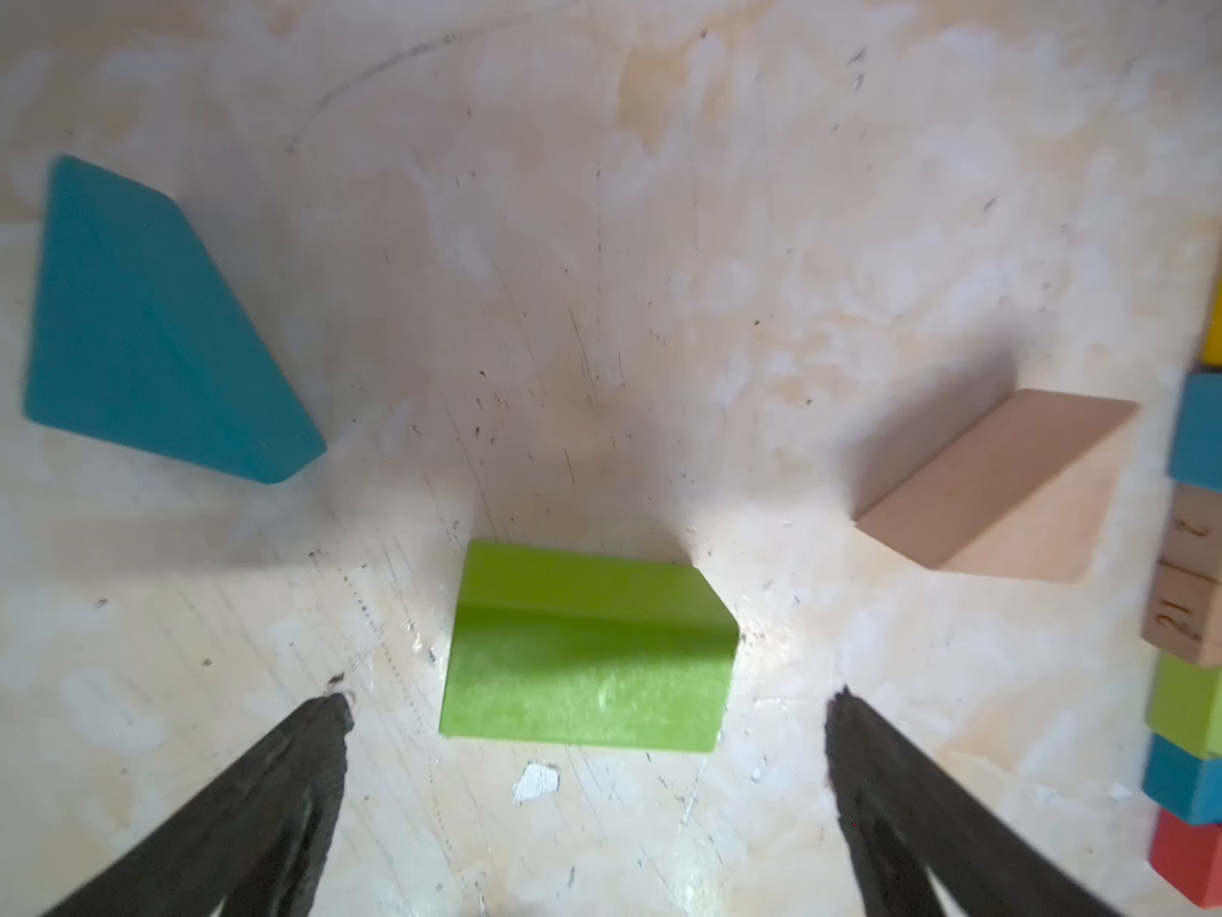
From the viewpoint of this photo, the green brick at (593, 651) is 10.9 centimeters away.
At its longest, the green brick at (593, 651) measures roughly 6.1 centimeters.
